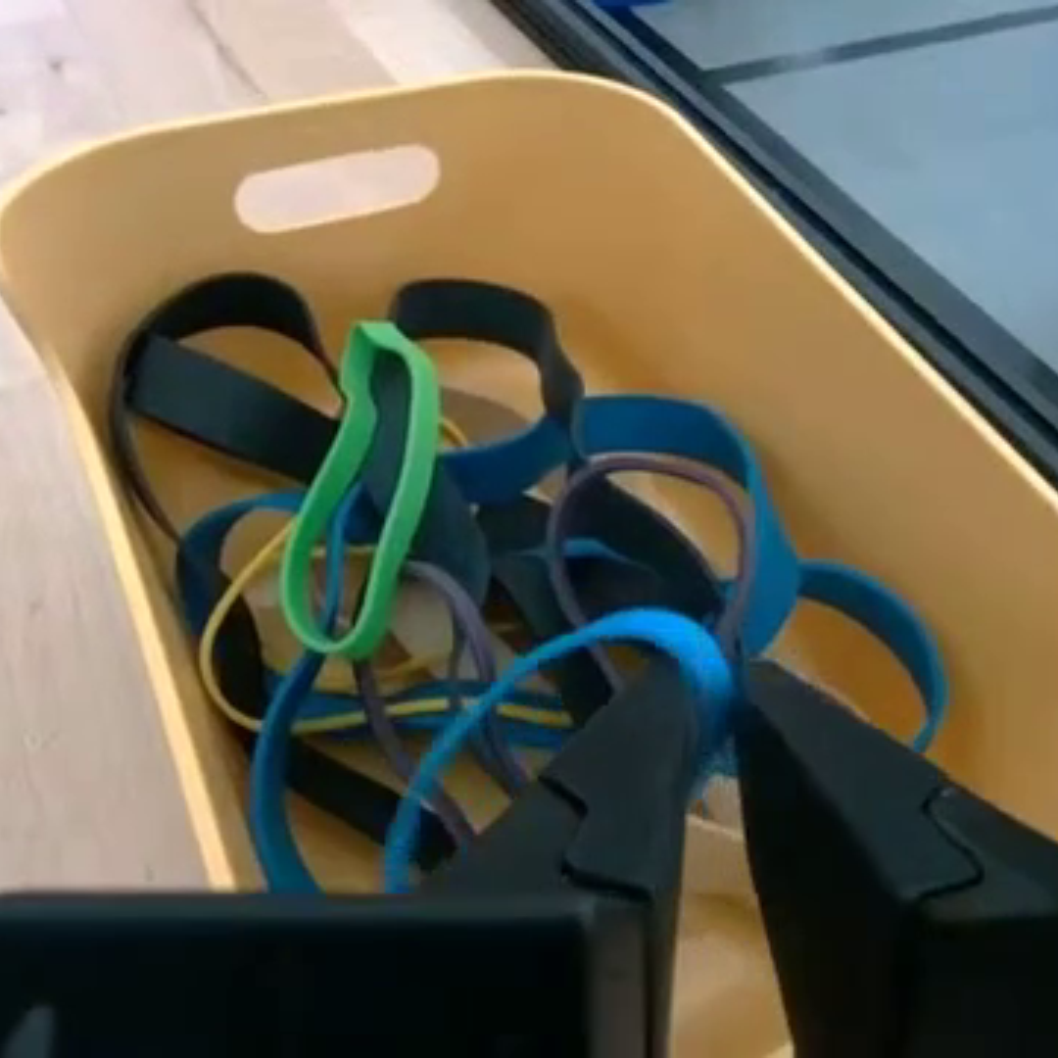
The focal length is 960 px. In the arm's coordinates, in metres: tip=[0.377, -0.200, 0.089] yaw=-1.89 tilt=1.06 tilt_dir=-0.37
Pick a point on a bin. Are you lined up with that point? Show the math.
Bin: pixel (959, 589)
Where the gripper would land if lowered vertically: (620, 947)
Offset right in the image ≈ 0.056 m
Offset up in the image ≈ 0.049 m
Image right, in the arm's axes = (cos(yaw), sin(yaw)) = (cos(-1.89), sin(-1.89)) = (-0.314, -0.949)
Image up, in the arm's axes = (-sin(yaw), cos(yaw)) = (0.949, -0.314)
Move = offset right × image right + offset up × image up = 0.056 × (-0.314, -0.949) + 0.049 × (0.949, -0.314) = (0.029, -0.069) m
Target = tip + move = (0.377, -0.200) + (0.029, -0.069) = (0.406, -0.269) m
Length of the move = √(0.029² + (-0.069)²) = 0.075 m
Lined up (within 0.02 m)? 0.075 ≥ 0.02, so no
